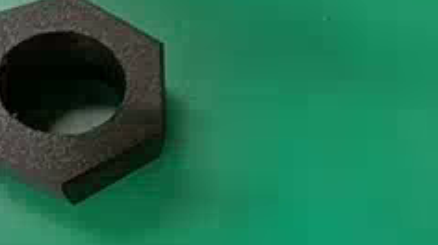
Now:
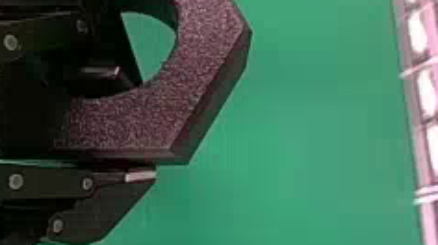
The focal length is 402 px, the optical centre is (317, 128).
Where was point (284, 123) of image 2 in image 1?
[417, 135]
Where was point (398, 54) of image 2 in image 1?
out of view
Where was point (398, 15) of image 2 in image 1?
out of view
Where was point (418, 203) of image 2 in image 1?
out of view
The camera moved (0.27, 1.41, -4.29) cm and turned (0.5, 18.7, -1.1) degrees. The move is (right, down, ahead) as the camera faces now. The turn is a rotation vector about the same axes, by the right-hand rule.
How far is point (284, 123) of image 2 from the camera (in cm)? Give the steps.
Match in image 1: (417, 135)
Lens distortion: small
With the camera's turn undone = (417, 135) rotated by (-0.5, -18.7, 1.1) degrees = (284, 139)
Disparity in y = 139 − 123 = 16 px
Pixels from centre = 139 − 128 = 11 px
Depth = (focal length × move down − pixels from centre × move ahead) / disparity = (402 × 1.41 − 11 × (-4.29)) / 16 = (566.82 − (-47.19)) / 16 = 614.01 / 16 = 38.4 cm
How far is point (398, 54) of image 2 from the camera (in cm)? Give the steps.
Match in image 1: out of view, so can't triangulate
Depth ≈ 54.6 cm
